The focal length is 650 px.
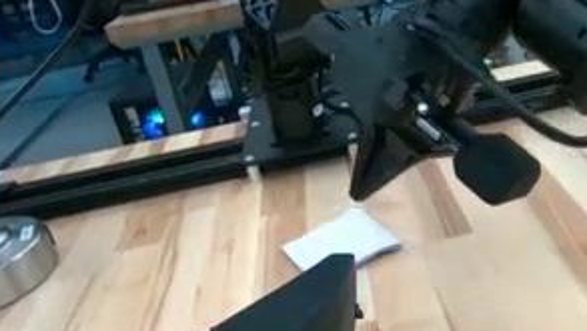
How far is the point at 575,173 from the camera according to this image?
1.788 ft

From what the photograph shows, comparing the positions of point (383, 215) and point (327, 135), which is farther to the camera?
point (327, 135)

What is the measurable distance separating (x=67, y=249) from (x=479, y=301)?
403 mm

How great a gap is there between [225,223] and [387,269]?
0.195 meters

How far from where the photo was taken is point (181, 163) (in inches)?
29.96

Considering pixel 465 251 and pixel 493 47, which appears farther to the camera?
pixel 465 251

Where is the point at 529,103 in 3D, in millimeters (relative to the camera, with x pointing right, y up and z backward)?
(264, 70, -695)

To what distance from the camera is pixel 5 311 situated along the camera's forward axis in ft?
1.877

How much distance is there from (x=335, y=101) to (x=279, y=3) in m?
0.161

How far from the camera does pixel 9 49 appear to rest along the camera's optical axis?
14.045ft

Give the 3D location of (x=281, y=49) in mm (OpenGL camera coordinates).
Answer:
(-8, 110, -635)

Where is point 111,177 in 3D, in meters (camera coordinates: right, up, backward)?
(-0.192, -0.013, -0.765)

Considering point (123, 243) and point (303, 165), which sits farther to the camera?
point (303, 165)

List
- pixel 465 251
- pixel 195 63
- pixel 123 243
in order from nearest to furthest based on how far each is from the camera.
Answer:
pixel 465 251 → pixel 123 243 → pixel 195 63

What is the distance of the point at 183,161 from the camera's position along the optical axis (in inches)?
29.98

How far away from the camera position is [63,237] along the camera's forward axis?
68.5cm

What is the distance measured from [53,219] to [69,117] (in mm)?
3739

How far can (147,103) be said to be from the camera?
106.59 inches

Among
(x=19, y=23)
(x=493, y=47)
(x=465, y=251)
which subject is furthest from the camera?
(x=19, y=23)

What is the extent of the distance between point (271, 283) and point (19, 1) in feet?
13.238

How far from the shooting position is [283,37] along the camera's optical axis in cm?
63.2

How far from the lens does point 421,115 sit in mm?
388

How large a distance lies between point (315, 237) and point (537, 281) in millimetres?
199
